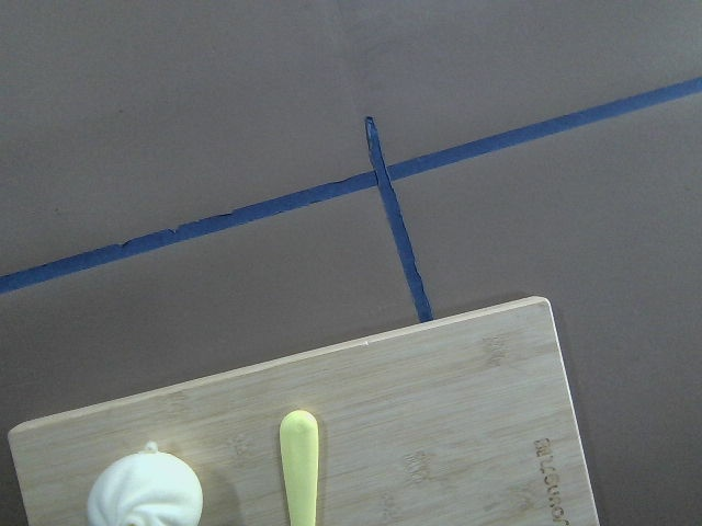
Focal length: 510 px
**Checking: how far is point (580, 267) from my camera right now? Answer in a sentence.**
The estimated depth of point (580, 267) from the camera is 13.4 inches.

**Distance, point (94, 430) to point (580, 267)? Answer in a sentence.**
The actual distance between point (94, 430) and point (580, 267) is close to 12.5 inches.

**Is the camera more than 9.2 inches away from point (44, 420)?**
Yes.

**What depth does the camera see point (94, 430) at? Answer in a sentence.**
The camera is separated from point (94, 430) by 11.5 inches.

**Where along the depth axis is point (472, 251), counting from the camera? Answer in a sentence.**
The camera is separated from point (472, 251) by 13.0 inches.

